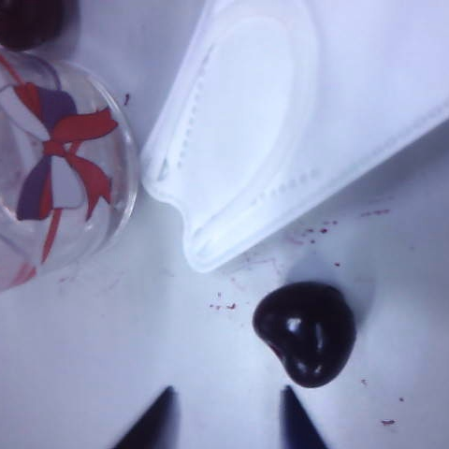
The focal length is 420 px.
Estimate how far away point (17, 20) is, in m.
0.14
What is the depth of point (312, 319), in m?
0.12
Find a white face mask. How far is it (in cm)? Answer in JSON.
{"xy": [339, 104], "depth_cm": 10.0}
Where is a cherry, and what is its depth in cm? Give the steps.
Pixel: (306, 331)
Endpoints: (280, 288), (342, 369)
Size in pixels = √((342 - 280)² + (369 - 288)²) = 102 px
Actual size ≈ 2.9 cm
Depth = focal length · actual size / size in pixels = 420 · 2.9 / 102 = 11.9 cm
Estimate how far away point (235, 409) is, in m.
0.16
